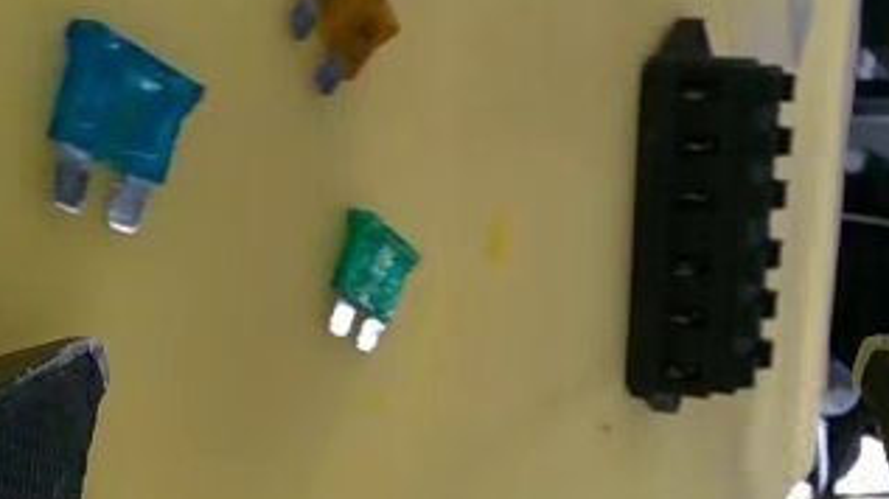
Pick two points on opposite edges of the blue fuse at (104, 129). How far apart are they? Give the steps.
Actual span ~ 1.9 cm
Edges: (70, 211), (139, 49)
Span in pixels = sqrt((139 - 70)**2 + (211 - 49)**2) = 176 px
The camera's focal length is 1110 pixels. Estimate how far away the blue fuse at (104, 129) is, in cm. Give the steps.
Distance = focal length * actual span / span in pixels = 1110 * 1.9 / 176 = 12.0 cm
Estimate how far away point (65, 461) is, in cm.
9.4
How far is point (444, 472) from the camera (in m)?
0.20
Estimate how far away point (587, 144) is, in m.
0.26
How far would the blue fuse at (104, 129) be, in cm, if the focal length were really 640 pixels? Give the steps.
Distance = focal length * actual span / span in pixels = 640 * 1.9 / 176 = 6.9 cm
